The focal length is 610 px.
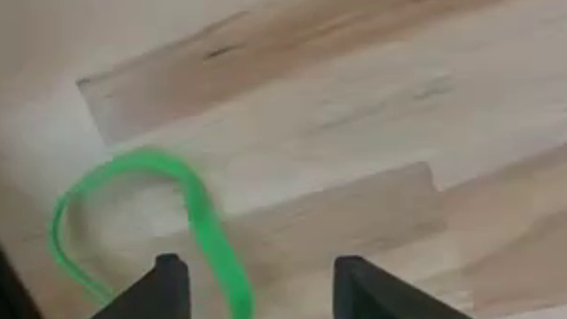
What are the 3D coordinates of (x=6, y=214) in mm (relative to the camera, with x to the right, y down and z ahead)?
(-74, 15, 155)

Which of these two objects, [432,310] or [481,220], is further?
[481,220]

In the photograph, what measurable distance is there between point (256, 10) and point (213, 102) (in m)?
0.023

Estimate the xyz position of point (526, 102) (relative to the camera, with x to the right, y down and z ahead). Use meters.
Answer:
(0.049, -0.012, 0.130)

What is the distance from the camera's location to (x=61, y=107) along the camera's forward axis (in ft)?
0.465

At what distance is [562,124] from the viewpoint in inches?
5.17

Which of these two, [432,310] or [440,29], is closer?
[432,310]

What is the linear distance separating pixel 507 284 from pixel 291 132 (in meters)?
0.062

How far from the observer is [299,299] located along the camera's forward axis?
0.510 feet

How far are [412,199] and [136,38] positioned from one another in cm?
7.2

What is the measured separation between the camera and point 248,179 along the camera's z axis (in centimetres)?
14.4

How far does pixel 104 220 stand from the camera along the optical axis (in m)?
0.152

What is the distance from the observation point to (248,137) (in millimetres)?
140

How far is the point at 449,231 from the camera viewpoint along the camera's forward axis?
0.144 m

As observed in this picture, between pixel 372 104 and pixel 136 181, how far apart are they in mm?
59

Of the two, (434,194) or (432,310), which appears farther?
(434,194)

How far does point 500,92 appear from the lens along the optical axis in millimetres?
130
